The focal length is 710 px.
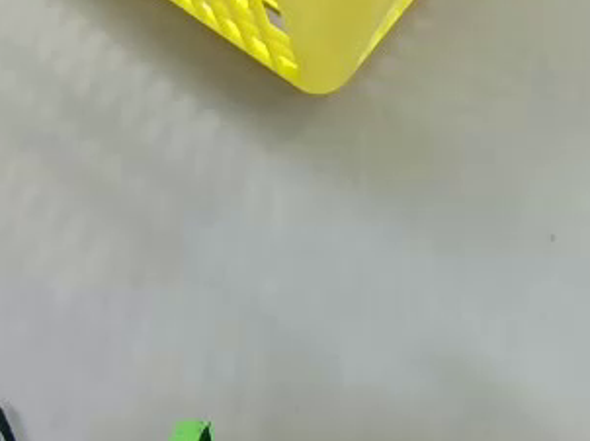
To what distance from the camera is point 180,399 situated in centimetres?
24.9

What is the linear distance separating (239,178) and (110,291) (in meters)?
0.06

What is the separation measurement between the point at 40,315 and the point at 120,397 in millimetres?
43

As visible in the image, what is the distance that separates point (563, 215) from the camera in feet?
0.85

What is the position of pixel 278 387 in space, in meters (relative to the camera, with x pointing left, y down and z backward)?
(0.007, 0.059, -0.249)

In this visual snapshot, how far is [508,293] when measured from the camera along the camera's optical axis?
25.3cm

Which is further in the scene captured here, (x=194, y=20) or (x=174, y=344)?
(x=194, y=20)

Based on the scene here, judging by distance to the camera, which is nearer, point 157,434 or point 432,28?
point 157,434

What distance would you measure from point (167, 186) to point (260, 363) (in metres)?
0.07

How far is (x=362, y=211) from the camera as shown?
260 mm

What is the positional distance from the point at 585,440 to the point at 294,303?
121 millimetres

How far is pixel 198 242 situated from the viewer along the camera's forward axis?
259mm

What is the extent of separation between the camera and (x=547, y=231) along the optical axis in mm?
257

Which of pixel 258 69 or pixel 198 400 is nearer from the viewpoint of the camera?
pixel 198 400

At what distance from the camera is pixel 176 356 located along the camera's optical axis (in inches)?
9.91

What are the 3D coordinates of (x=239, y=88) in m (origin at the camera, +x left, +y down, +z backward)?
(0.022, -0.050, -0.269)

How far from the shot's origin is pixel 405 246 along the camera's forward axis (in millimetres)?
257

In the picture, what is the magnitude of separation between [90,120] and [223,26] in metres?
0.07

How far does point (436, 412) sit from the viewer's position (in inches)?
9.68

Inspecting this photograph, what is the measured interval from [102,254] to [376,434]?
11.9cm

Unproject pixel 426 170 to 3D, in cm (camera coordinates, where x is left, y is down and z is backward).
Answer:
(-4.9, -1.9, -26.2)
